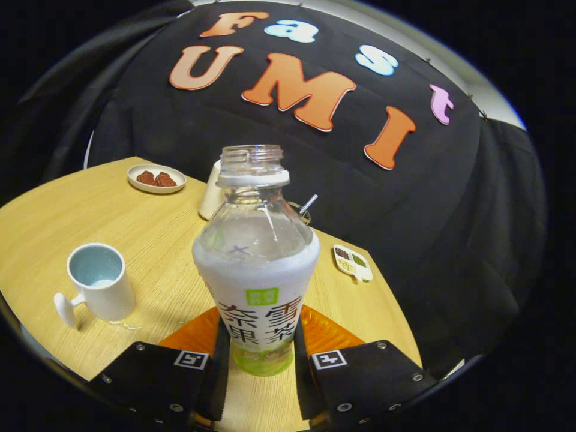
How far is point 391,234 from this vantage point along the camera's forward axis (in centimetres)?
79.8

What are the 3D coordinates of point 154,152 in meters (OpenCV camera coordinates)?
(-0.573, -0.332, 0.679)

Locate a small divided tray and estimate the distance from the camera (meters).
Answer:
(353, 263), 0.618 meters

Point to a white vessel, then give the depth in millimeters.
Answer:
(211, 195), 430 millimeters

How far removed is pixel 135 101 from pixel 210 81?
41.6 cm

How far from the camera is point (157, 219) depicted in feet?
1.298

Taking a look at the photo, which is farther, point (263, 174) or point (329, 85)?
point (329, 85)

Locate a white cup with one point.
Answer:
(98,285)

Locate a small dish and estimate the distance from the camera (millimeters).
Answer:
[156, 178], 532 millimeters

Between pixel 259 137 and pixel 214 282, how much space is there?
0.681 metres

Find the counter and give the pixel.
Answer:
[53,228]

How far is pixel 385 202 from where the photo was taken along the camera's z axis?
0.739 metres

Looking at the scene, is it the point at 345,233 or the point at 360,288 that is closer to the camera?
the point at 360,288

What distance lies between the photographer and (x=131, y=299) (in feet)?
0.584

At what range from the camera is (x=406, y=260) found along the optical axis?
0.856 metres

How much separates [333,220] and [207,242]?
742mm

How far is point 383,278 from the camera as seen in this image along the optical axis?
2.161 ft

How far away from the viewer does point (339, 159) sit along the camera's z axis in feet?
2.211

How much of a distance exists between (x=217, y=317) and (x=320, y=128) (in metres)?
0.691

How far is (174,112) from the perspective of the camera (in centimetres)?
60.2

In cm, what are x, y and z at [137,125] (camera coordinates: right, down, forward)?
(-67.4, -50.4, 61.4)

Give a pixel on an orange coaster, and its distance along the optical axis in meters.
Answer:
(320, 336), 0.094 meters

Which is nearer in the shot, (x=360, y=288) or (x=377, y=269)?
(x=360, y=288)
